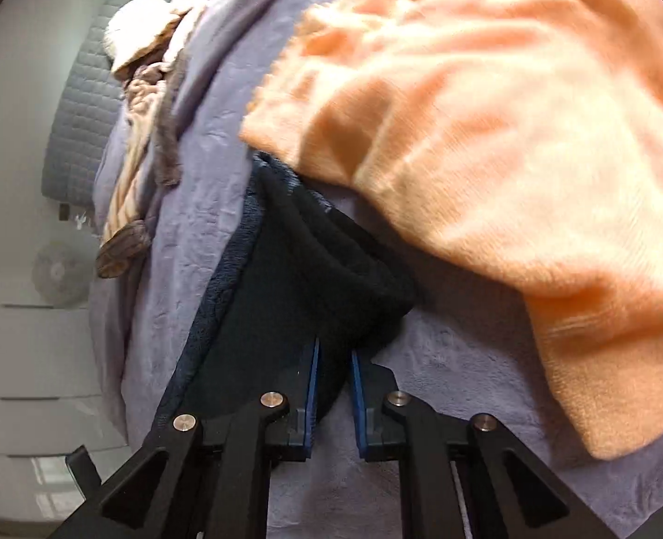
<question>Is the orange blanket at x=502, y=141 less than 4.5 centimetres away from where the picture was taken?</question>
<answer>no</answer>
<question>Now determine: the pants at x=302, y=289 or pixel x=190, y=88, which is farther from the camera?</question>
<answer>pixel x=190, y=88</answer>
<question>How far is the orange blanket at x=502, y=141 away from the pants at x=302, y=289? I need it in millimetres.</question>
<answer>132</answer>
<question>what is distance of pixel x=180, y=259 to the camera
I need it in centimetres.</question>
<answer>32</answer>
